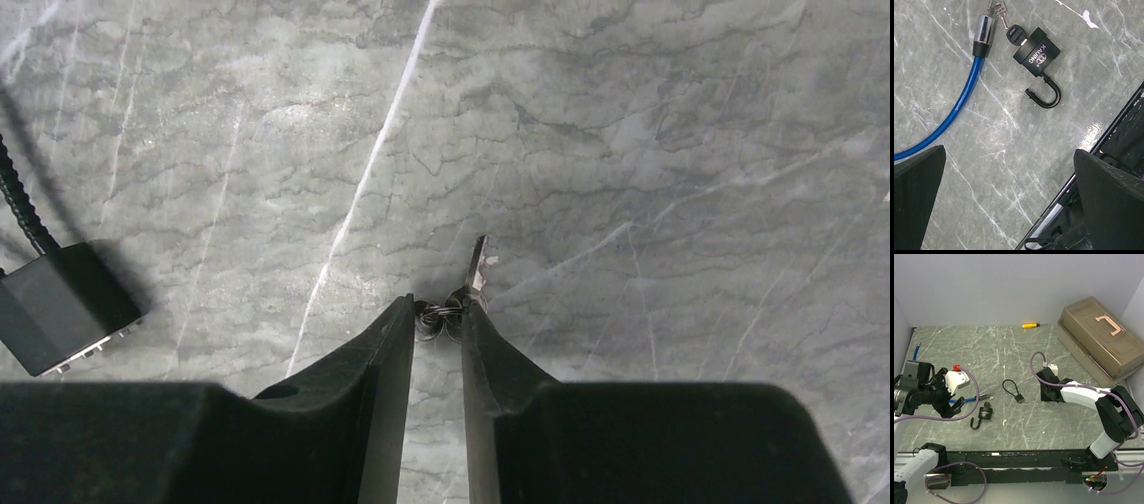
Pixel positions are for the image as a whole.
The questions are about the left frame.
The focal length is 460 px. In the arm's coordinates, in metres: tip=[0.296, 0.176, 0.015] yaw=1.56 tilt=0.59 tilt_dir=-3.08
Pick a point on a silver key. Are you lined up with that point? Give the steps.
Silver key: at (480, 260)
Spot straight below the gripper: (437, 299)
Error right in the image ≈ 0.015 m
Error up in the image ≈ 0.014 m
Image right, in the arm's axes = (cos(yaw), sin(yaw)) = (cos(1.56), sin(1.56)) = (0.011, 1.000)
Image up, in the arm's axes = (-sin(yaw), cos(yaw)) = (-1.000, 0.011)
Move = error right * image right + error up * image up = 0.015 * (0.011, 1.000) + 0.014 * (-1.000, 0.011) = (-0.014, 0.015) m
Target = tip + move = (0.296, 0.176) + (-0.014, 0.015) = (0.282, 0.191) m
Length of the move = sqrt((-0.014)^2 + 0.015^2) = 0.021 m
Lined up (within 0.02 m)? 0.021 >= 0.02, so no
